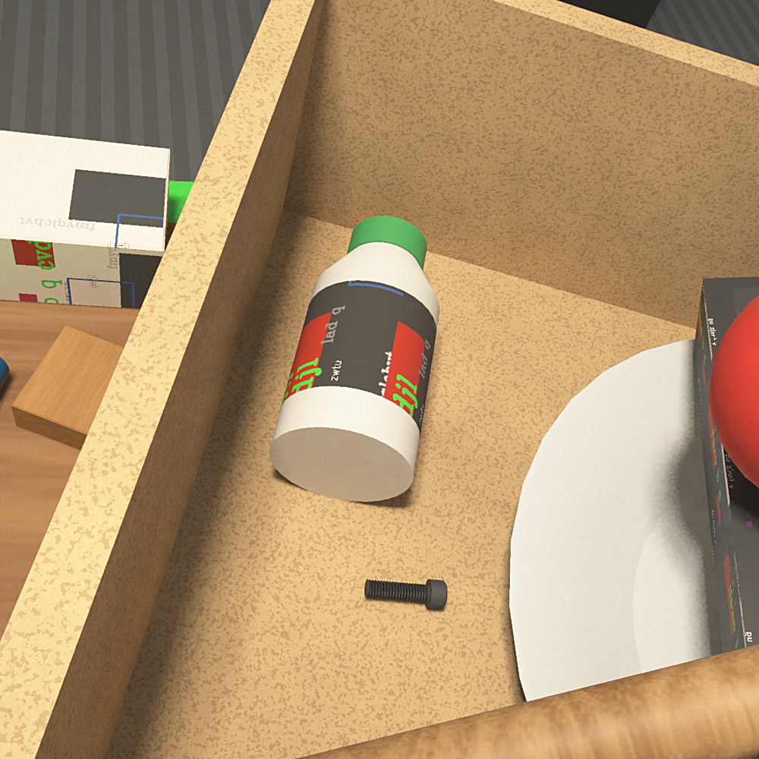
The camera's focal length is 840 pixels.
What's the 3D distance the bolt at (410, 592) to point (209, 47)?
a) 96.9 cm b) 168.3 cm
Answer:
b)
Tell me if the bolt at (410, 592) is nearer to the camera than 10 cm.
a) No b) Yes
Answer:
a)
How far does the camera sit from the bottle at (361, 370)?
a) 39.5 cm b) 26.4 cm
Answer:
b)
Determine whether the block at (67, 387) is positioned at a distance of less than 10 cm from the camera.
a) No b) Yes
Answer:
a)
